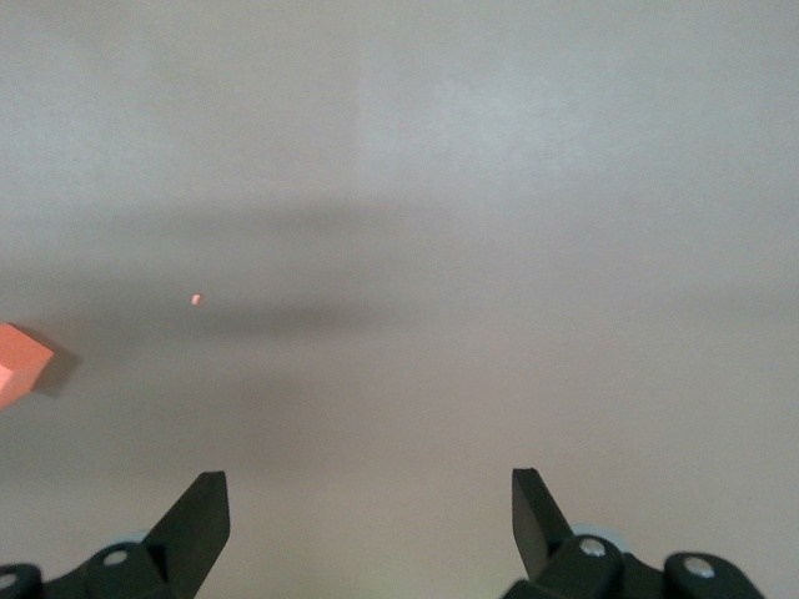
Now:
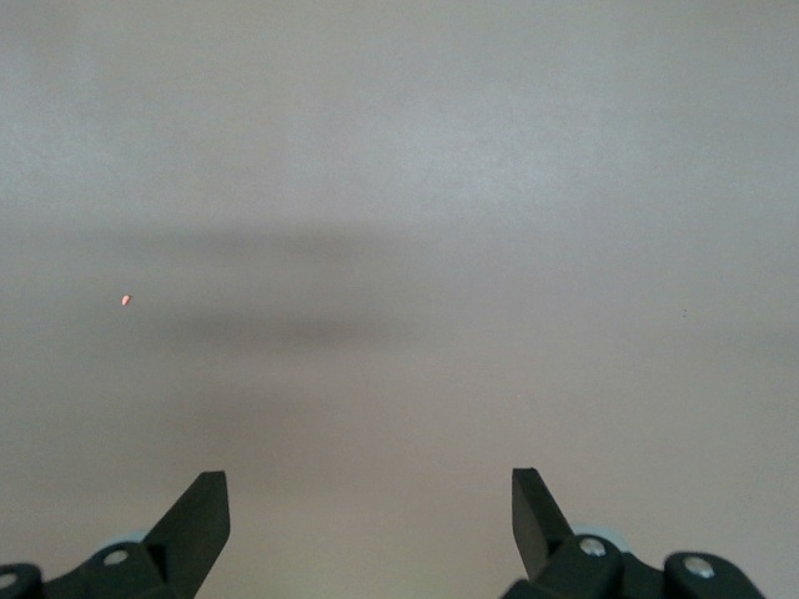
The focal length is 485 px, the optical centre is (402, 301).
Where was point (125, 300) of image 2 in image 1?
[195, 299]
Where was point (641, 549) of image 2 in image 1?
[745, 536]
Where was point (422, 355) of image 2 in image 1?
[510, 342]
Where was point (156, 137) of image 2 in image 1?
[219, 124]
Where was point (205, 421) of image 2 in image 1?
[283, 419]
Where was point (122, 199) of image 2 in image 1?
[187, 192]
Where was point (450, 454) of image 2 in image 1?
[540, 444]
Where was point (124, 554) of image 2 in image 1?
on the gripper
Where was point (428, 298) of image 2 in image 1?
[516, 282]
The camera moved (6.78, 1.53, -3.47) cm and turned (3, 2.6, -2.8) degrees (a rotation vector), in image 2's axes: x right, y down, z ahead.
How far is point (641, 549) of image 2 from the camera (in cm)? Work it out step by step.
In image 1: (745, 536)
Lens distortion: small
With the camera's turn undone = (745, 536) rotated by (-3, -2.6, 2.8) degrees = (710, 577)
Disparity in x = 710 − 641 = 69 px
Pixels from centre = 710 − 402 = 308 px
Depth = (focal length × move right − pixels from centre × move ahead) ÷ disparity = (485 × 6.78 − 308 × (-3.47)) ÷ 69 = (3288.3 − (-1068.76)) ÷ 69 = 4357.06 ÷ 69 = 63.1 cm
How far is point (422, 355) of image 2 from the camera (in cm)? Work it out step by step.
In image 1: (510, 342)
Lens distortion: small
With the camera's turn undone = (510, 342) rotated by (-3, -2.6, 2.8) degrees = (485, 372)
Disparity in x = 485 − 422 = 63 px
Pixels from centre = 485 − 402 = 83 px
Depth = (focal length × move right − pixels from centre × move ahead) ÷ disparity = (485 × 6.78 − 83 × (-3.47)) ÷ 63 = (3288.3 − (-288.01)) ÷ 63 = 3576.31 ÷ 63 = 56.8 cm
